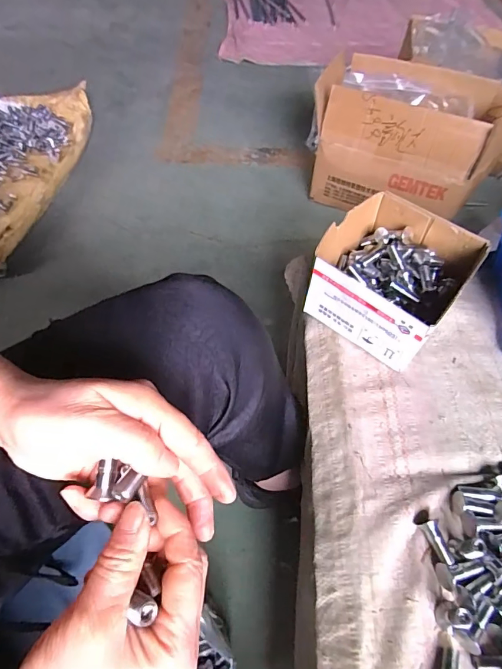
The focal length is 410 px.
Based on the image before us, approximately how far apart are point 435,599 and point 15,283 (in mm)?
905

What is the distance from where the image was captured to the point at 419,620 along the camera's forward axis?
29.5cm

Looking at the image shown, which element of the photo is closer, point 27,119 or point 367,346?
point 367,346

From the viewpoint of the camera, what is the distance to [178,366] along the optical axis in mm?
285

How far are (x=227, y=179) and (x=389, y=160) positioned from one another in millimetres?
459

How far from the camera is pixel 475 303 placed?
0.49m

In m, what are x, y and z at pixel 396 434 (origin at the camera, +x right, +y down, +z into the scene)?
(0.141, 0.097, 0.388)

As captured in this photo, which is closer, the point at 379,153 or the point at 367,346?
the point at 367,346

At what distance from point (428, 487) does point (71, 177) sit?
45.63 inches

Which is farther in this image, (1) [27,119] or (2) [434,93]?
(1) [27,119]

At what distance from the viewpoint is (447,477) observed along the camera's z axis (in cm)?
36.5

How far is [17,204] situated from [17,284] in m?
0.30

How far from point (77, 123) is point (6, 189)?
0.34 m

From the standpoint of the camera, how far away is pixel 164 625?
184 mm

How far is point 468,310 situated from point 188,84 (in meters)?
1.36

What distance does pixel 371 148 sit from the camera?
94.3cm

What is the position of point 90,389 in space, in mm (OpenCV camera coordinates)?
(-83, 29, 215)

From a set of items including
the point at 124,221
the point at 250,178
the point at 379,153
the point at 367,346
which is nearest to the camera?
the point at 367,346

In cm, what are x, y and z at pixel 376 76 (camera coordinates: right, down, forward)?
(29.4, -60.0, 97.6)

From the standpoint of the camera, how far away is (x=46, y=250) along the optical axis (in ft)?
3.11

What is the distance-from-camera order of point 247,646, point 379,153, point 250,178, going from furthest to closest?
1. point 250,178
2. point 379,153
3. point 247,646

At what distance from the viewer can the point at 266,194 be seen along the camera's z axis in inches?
45.48

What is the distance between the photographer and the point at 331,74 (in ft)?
3.13
